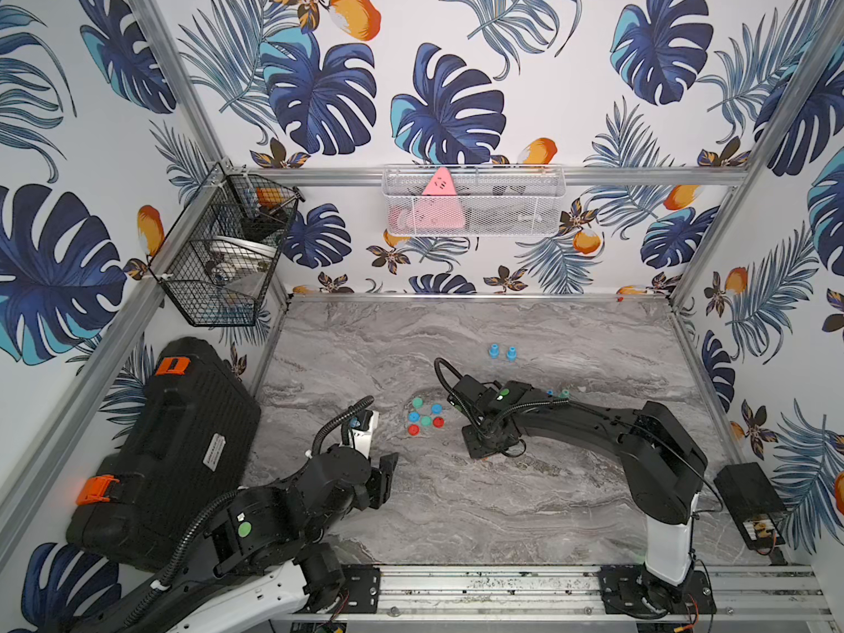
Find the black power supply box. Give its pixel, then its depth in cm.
(744, 488), 81.9 cm
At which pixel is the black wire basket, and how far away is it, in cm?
(218, 267), 84.7 cm
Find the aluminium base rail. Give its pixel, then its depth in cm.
(409, 591), 77.3 cm
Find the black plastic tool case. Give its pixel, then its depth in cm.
(190, 446), 72.9 cm
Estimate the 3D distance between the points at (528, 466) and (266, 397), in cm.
65.7
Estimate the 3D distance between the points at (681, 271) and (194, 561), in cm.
128.1
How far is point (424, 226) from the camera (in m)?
0.923
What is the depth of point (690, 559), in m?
0.643
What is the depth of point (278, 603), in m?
0.604
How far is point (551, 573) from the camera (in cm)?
79.1
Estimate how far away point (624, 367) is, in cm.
109.2
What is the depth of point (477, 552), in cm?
80.6
